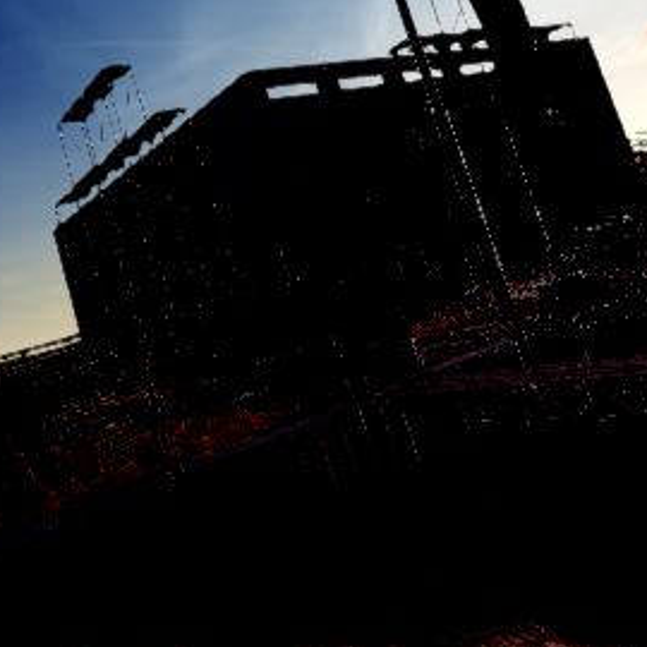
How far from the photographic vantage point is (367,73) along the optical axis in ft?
113

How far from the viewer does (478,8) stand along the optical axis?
36464 millimetres

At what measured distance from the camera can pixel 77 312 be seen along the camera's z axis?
52.7 meters

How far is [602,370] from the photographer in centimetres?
1198

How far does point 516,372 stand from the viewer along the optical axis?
13.8 meters
